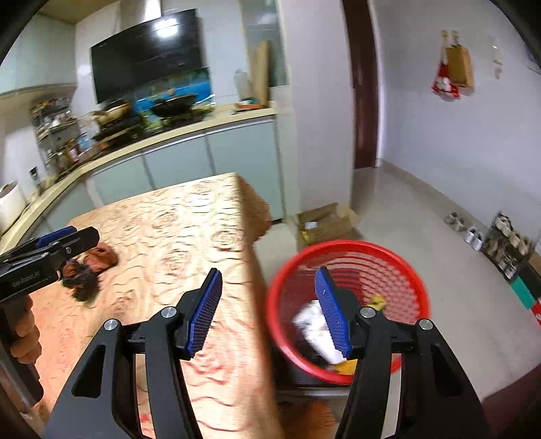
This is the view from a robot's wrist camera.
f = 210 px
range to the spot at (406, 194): 1.576 m.
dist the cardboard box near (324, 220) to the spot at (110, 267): 0.981 m.
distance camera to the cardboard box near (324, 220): 1.076 m.
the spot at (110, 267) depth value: 0.296 m.
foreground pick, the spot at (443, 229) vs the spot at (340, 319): The spot at (340, 319).
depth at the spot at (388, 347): 0.053 m.
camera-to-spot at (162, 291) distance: 0.251 m.
